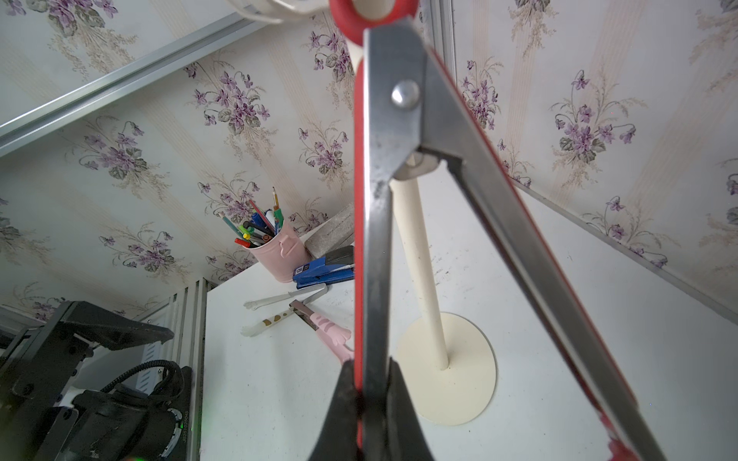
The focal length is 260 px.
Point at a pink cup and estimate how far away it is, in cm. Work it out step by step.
Pixel: (283, 255)
Edge pixels: (266, 267), (302, 243)
Apparent span = √((302 - 266)² + (267 - 243)²) = 43 px
Actual span ≈ 8.4 cm
Depth = focal length · actual span / apparent span = 260 · 8.4 / 43 = 50.8 cm
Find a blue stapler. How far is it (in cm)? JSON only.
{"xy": [331, 269], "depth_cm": 50.5}
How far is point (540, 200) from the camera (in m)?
0.508
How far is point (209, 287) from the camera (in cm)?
65.6
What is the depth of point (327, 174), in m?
0.643
